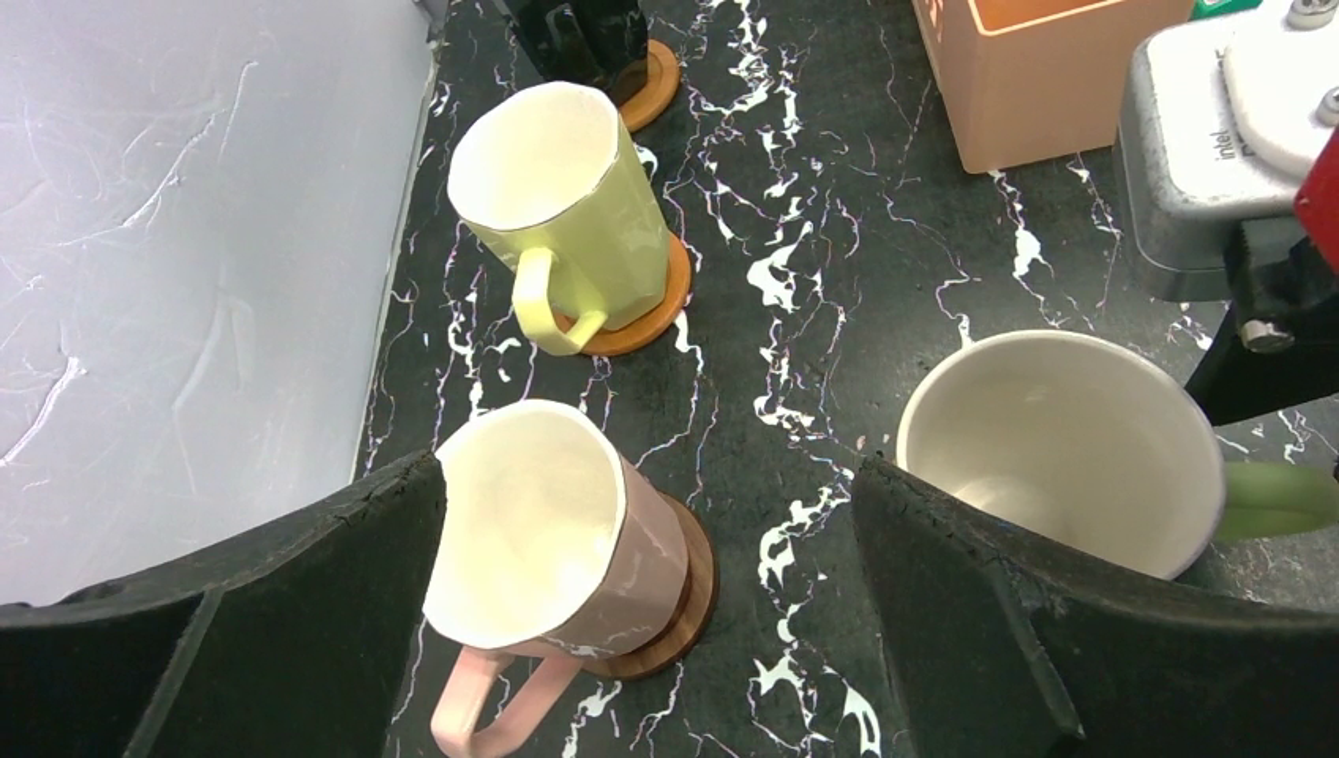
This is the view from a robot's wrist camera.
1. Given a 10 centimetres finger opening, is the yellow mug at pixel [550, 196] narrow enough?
Yes
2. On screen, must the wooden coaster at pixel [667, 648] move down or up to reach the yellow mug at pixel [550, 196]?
Up
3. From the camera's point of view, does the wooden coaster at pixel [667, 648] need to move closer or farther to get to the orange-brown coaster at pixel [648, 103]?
Farther
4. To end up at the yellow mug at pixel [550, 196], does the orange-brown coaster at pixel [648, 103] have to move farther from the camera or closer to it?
Closer
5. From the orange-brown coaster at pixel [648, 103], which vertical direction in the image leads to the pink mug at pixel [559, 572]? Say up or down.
Down
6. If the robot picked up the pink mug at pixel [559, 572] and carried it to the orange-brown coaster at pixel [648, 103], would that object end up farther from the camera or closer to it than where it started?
Farther
